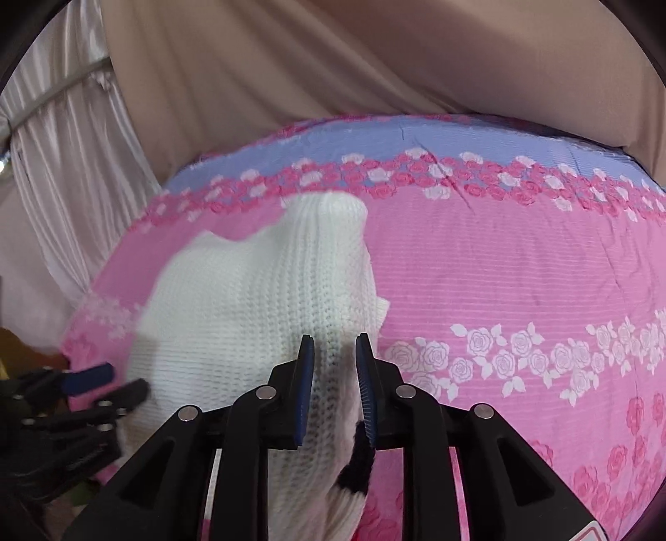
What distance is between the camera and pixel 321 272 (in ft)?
0.467

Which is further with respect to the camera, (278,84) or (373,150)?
(278,84)

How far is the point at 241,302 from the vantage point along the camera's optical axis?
0.155m

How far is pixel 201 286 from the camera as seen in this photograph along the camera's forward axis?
172 mm

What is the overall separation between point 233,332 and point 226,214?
28.4 cm

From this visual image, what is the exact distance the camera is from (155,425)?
0.129m

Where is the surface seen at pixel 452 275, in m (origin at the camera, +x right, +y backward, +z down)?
(0.111, -0.224, -0.004)

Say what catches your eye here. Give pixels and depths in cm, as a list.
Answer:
- bedsheet [520, 271]: 20.7 cm

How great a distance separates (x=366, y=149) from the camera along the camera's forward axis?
1.312 feet

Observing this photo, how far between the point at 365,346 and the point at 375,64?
0.565 meters

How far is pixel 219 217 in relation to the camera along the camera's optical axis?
372 millimetres

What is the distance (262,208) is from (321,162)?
0.439 ft

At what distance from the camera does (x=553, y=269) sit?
0.196m

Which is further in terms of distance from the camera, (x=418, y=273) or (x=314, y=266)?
(x=418, y=273)

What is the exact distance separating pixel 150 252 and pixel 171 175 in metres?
0.321

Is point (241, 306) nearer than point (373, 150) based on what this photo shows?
Yes

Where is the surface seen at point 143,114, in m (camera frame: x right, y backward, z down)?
(-0.472, -0.402, -0.411)

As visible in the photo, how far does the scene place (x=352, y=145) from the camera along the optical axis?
0.420m
